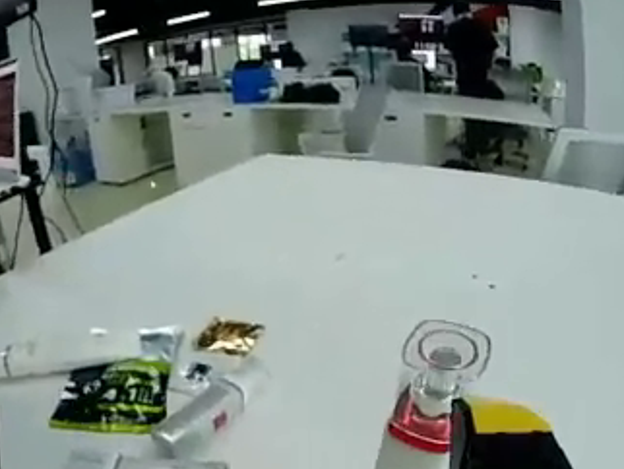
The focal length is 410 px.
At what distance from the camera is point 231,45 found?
201.46 inches

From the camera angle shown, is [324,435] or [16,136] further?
[16,136]

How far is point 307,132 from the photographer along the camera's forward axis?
9.755 ft

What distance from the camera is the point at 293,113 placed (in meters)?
2.938

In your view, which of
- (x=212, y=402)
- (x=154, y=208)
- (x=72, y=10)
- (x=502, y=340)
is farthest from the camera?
(x=72, y=10)

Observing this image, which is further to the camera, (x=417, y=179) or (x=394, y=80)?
(x=394, y=80)

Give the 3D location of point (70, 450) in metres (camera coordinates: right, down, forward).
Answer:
(-0.199, 0.194, 0.276)

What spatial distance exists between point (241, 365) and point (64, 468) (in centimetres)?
19.7

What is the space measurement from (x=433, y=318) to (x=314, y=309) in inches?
5.72

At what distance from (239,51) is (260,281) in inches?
209.99

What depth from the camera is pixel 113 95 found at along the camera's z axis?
11.098 feet

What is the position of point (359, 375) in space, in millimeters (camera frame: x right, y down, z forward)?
(51, 136, 386)

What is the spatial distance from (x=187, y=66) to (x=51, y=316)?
17.207 feet

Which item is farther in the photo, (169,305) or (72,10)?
(72,10)

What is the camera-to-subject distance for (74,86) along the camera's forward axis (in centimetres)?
339.9

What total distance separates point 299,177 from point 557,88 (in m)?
4.431

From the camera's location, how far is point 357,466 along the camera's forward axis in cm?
28.8

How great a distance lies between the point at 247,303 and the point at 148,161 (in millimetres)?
3798

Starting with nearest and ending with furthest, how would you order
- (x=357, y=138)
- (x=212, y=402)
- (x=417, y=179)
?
(x=212, y=402) < (x=417, y=179) < (x=357, y=138)

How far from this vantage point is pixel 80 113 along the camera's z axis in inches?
135.93

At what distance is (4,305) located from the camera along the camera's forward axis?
480 millimetres

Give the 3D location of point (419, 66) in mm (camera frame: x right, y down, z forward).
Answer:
(1168, -1680, 3879)

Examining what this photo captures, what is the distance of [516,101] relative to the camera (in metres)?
3.191
